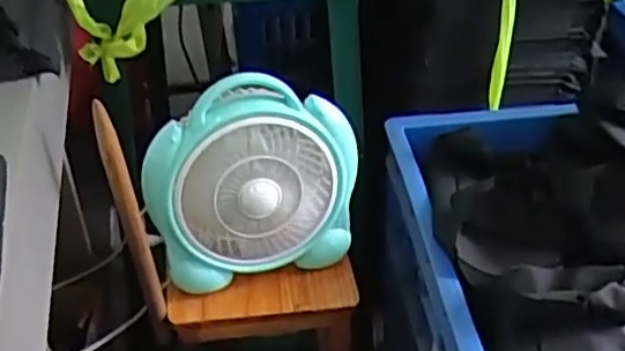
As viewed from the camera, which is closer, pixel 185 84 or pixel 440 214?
pixel 440 214

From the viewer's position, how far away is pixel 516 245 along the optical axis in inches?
34.17

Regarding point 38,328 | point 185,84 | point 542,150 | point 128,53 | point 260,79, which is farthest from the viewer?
point 185,84

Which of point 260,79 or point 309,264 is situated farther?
point 309,264

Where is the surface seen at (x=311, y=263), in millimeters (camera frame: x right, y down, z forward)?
(-2, 105, 918)

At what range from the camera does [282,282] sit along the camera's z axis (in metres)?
0.903

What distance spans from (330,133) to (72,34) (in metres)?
0.329

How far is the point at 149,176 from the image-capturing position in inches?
32.14

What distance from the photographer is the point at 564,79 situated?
1158 millimetres

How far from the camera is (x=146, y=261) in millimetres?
817

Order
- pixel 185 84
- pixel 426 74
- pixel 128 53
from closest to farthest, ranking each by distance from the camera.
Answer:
pixel 128 53, pixel 426 74, pixel 185 84

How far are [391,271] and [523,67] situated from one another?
376mm

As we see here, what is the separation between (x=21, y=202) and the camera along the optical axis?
0.692m

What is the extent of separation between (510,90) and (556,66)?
7.1 cm

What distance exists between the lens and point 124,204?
2.495 ft

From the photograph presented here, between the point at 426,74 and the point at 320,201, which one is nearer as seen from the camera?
the point at 320,201

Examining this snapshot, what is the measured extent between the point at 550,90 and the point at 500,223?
37.6 cm

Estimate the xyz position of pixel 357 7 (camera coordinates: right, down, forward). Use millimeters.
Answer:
(53, -200, 926)

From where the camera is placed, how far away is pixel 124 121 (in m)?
1.002

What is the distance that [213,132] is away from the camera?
81.0 cm

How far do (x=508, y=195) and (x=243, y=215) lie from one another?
29.4cm

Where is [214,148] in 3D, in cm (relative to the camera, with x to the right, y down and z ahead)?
(-10.5, -2.9, 81.6)

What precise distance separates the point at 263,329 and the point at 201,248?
12.4 centimetres
